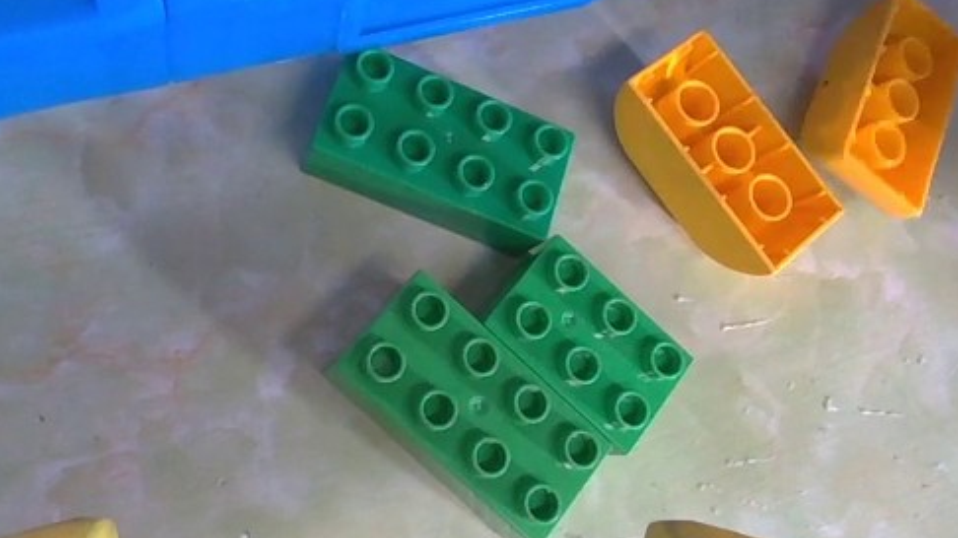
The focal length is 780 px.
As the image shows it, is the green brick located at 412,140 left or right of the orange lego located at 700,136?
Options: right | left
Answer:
left
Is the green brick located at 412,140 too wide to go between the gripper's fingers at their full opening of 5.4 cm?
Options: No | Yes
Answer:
No
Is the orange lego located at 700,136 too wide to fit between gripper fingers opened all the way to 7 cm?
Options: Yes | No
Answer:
No
